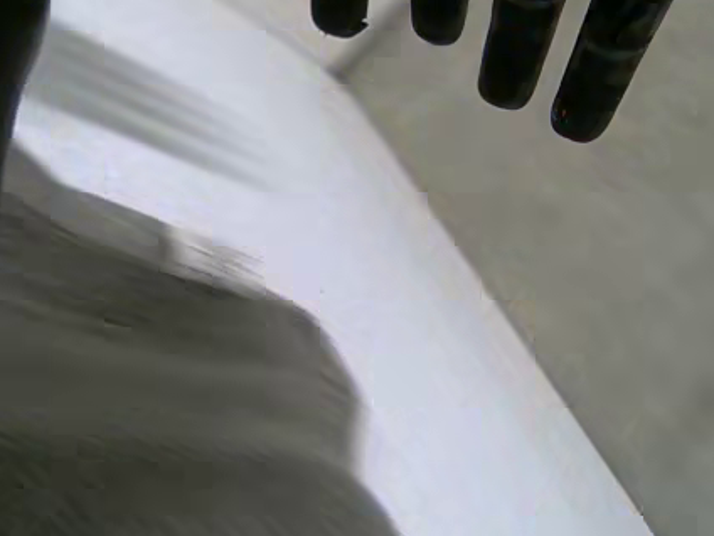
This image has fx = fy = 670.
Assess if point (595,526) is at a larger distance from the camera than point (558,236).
No.
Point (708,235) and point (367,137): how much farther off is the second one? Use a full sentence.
Measured from the camera, point (367,137) sits behind point (708,235) by 186 mm.
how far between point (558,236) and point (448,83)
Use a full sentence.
The distance separating point (558,236) and point (448,83) is roughly 246 mm.
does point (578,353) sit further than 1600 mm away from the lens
No.
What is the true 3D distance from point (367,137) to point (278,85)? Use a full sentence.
The distance of point (367,137) from point (278,85) is about 165 mm.
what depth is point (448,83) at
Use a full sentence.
Point (448,83) appears at a camera distance of 823 mm.
